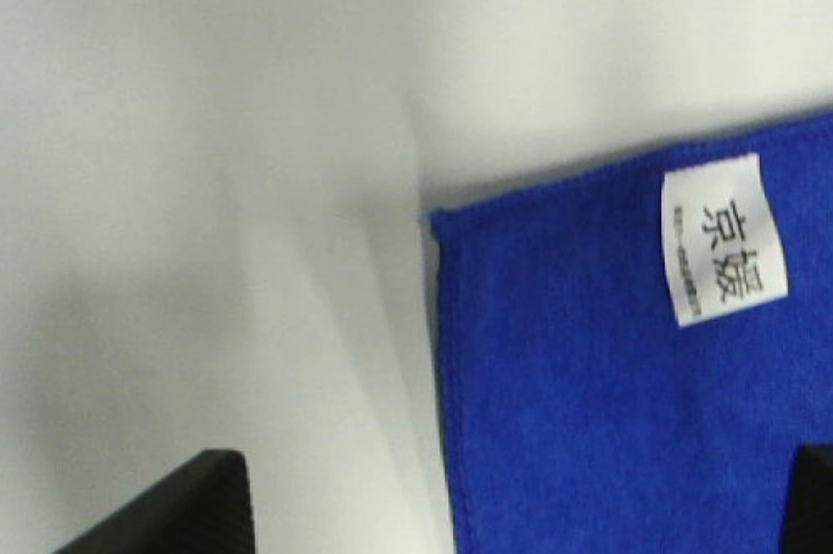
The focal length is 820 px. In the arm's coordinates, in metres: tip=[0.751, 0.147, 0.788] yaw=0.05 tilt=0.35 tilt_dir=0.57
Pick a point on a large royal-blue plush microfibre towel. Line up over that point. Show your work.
Large royal-blue plush microfibre towel: at (618, 443)
Spot straight below the gripper: (427, 386)
Offset right in the image ≈ 0.045 m
Offset up in the image ≈ -0.016 m
Image right, in the arm's axes = (cos(yaw), sin(yaw)) = (cos(0.05), sin(0.05)) = (0.999, 0.050)
Image up, in the arm's axes = (-sin(yaw), cos(yaw)) = (-0.050, 0.999)
Move = offset right × image right + offset up × image up = 0.045 × (0.999, 0.050) + (-0.016) × (-0.050, 0.999) = (0.046, -0.014) m
New position = tip + move = (0.751, 0.147) + (0.046, -0.014) = (0.797, 0.133) m
Length of the move = √(0.046² + (-0.014)²) = 0.048 m
Lined up before the move (within 0.02 m)? 0.048 ≥ 0.02, so no
